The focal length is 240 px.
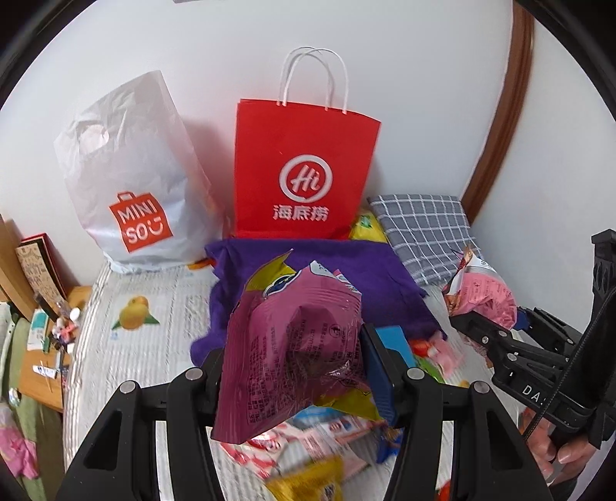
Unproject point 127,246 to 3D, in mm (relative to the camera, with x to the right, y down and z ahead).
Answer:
(-286, -35, 305)

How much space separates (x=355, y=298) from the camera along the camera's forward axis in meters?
0.111

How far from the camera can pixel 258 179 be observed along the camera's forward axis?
346mm

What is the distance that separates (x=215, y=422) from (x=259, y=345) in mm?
35

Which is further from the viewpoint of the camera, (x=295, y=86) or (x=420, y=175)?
(x=420, y=175)

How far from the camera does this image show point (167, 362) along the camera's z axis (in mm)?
261

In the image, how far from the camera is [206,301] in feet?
1.125

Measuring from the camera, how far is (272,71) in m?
0.304

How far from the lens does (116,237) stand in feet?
0.962

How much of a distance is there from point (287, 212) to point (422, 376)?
14.30 inches

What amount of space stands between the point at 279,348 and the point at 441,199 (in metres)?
0.658

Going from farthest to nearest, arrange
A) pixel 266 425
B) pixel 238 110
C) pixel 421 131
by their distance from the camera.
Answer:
pixel 421 131, pixel 238 110, pixel 266 425

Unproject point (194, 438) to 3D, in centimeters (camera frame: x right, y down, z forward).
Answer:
(-3.0, 4.6, 4.7)

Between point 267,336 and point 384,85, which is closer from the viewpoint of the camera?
point 267,336

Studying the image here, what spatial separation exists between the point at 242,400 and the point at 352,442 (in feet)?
0.730

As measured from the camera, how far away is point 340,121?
306 millimetres

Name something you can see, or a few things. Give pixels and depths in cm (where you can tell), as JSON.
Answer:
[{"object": "magenta snack bag", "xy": [292, 347], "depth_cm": 9.0}, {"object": "wooden side table", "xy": [52, 388]}, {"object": "red paper bag", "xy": [303, 173], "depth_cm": 35.4}, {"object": "white Miniso plastic bag", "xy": [130, 185], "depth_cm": 24.4}]

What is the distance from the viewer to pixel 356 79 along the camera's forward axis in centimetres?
34.2
